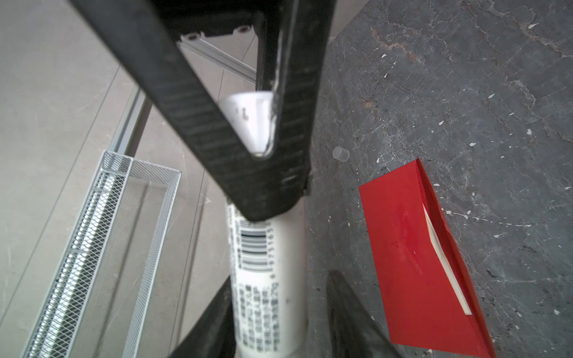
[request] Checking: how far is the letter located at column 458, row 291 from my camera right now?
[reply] Looks like 9.8 inches.
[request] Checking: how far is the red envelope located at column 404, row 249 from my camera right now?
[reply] Looks like 12.1 inches.
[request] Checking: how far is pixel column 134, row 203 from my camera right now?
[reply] Looks like 18.4 inches.
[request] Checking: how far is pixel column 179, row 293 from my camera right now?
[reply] Looks like 18.5 inches.
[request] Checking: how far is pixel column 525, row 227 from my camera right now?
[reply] Looks like 8.5 inches.
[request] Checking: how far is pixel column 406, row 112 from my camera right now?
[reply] Looks like 13.6 inches.
